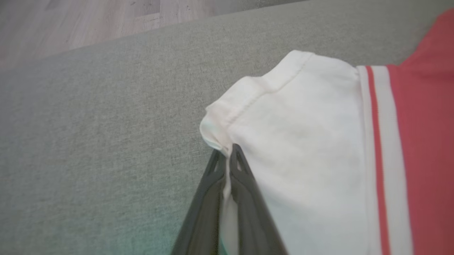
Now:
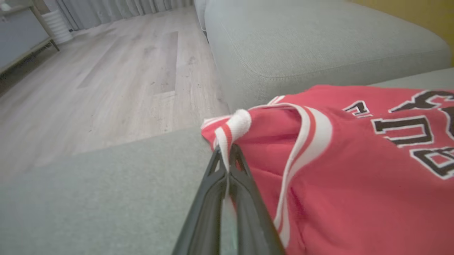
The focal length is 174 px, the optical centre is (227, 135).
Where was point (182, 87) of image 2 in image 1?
[168, 8]
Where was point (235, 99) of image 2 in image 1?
[231, 13]
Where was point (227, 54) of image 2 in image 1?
out of view
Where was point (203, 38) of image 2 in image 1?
out of view
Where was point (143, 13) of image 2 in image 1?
out of view
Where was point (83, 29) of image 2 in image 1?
out of view
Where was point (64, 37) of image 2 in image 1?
out of view
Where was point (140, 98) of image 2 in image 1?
[119, 22]
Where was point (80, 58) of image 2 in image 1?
out of view
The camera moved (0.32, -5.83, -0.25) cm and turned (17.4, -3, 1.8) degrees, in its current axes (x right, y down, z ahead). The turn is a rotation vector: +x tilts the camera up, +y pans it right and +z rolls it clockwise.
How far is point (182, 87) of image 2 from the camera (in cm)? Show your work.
Match in image 1: (168, 8)
Lens distortion: small
With the camera's turn undone = (168, 8) rotated by (-17.4, 3, -1.8) degrees = (183, 79)
Parallax in y = 79 − 87 = -8 px, too small to triangulate
Depth ≈ 101.1 cm
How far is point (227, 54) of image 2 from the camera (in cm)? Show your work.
Match in image 1: out of view, so can't triangulate
Depth ≈ 54.0 cm
